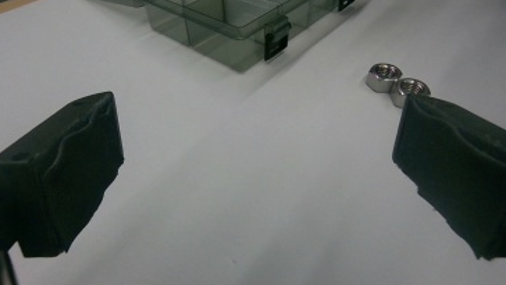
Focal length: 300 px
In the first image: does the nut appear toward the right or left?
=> right
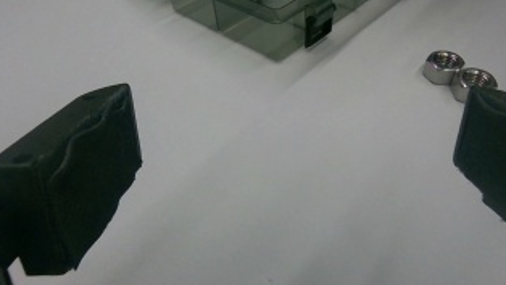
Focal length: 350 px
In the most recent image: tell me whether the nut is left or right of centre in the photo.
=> right
